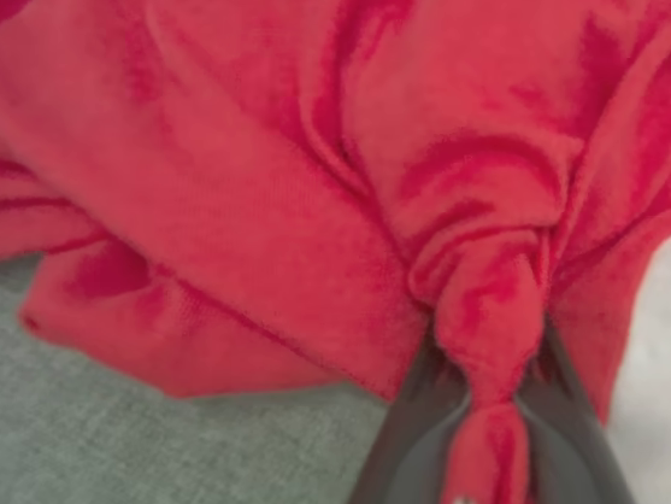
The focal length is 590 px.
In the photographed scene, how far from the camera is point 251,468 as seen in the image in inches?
3.62

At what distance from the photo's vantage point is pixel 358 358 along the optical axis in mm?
99

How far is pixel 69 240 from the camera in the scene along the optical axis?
119 millimetres

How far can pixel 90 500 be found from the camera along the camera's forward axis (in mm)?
94

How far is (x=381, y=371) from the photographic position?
0.098 metres

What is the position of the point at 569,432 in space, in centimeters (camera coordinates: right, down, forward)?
(2.9, 2.3, 7.0)

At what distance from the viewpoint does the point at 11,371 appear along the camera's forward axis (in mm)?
106

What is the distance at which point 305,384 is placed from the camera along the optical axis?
103 millimetres

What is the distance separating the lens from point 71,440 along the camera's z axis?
9.9 centimetres

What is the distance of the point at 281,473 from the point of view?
0.091 m
